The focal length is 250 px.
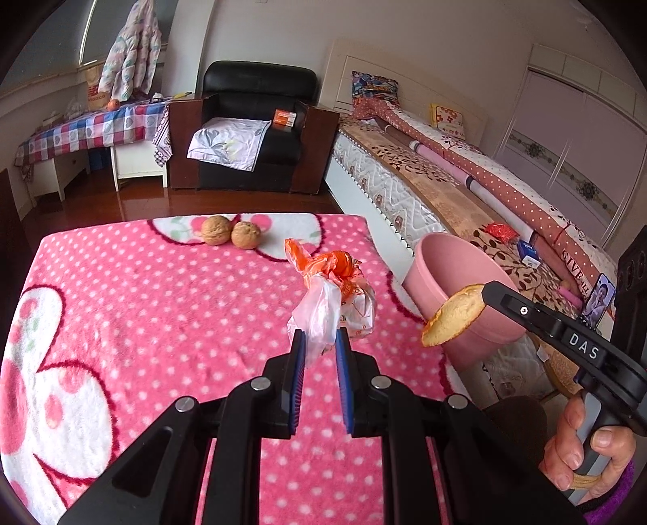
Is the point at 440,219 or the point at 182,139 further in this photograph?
the point at 182,139

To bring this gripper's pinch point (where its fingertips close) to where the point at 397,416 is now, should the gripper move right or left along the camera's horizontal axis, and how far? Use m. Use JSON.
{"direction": "right", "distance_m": 0.022}

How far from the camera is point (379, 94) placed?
1441 millimetres

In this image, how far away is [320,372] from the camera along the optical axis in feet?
0.687

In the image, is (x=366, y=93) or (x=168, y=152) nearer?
(x=168, y=152)

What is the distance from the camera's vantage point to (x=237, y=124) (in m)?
1.162

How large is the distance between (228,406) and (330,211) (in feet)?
4.582

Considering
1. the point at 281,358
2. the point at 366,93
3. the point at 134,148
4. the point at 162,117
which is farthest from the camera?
the point at 366,93

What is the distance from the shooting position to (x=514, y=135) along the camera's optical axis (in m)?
1.968

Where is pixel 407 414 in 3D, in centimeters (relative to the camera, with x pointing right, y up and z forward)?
(2.5, -4.1, 6.1)

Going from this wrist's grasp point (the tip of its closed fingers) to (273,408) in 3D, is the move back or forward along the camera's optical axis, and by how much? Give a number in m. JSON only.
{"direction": "back", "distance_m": 0.060}

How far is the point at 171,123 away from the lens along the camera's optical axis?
93.1 cm

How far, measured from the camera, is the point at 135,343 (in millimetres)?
173

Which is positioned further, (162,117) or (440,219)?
(162,117)

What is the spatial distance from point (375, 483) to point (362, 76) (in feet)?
6.757

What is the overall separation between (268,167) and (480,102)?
7.540 feet

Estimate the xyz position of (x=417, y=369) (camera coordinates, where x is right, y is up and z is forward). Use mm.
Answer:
(98, -98, 228)

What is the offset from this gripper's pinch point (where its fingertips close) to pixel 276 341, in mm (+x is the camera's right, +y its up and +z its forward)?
(-41, -28, 91)

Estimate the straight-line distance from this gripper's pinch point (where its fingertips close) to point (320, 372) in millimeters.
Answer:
95

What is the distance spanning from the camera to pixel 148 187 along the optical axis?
1204mm

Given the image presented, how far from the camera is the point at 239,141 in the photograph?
1.097 metres

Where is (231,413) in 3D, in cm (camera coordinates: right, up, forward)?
(-2.6, -4.0, 6.0)

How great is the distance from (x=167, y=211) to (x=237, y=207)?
1.288ft

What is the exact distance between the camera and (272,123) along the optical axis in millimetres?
1343

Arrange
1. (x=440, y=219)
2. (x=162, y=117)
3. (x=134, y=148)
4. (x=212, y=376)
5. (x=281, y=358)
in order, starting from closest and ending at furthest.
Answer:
(x=281, y=358)
(x=212, y=376)
(x=440, y=219)
(x=162, y=117)
(x=134, y=148)

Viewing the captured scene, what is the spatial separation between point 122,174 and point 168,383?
5.229ft

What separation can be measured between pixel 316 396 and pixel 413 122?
1.351 m
